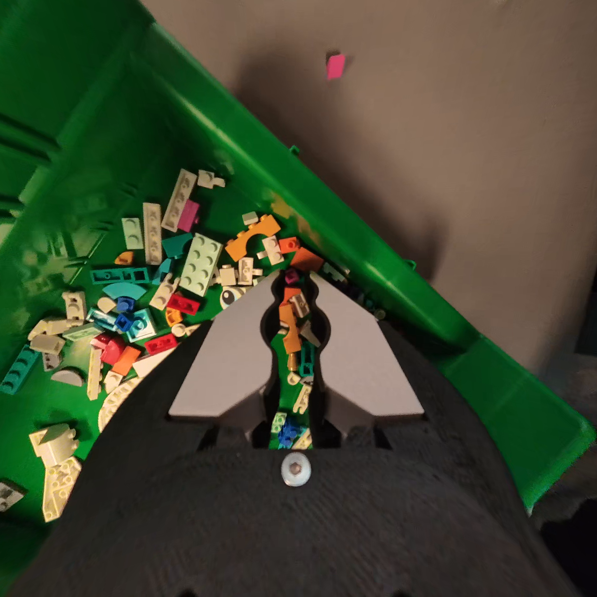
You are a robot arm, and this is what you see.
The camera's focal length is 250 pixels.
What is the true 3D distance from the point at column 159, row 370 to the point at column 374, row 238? around 3.8 inches
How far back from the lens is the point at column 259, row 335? around 3.5 inches
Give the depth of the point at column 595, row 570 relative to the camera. around 9.3 inches
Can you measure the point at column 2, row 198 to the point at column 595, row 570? around 19.5 inches
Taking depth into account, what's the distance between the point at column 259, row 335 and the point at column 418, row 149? around 6.1 inches
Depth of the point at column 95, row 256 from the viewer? around 5.3 inches
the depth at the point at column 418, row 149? around 6.2 inches
